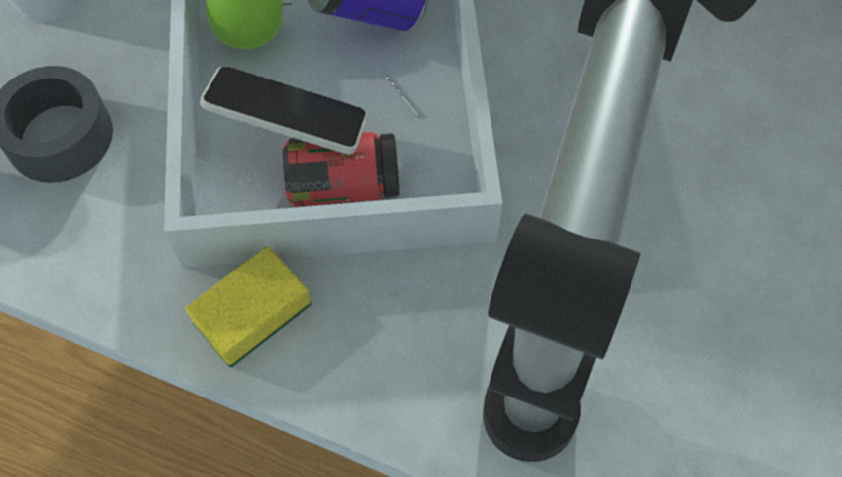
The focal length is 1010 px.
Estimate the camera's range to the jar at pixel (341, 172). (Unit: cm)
That's 92.4 cm.
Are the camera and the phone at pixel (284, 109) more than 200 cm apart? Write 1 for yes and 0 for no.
0
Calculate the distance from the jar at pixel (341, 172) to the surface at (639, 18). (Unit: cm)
Close to 35.4 cm.
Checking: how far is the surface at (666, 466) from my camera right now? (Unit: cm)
I'd say 86.0 cm.
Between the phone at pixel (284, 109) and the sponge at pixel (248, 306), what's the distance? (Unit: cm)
Best guess: 18.5 cm.
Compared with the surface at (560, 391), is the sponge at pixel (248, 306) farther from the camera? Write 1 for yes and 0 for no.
1
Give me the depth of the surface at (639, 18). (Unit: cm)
It's 65.7 cm away.
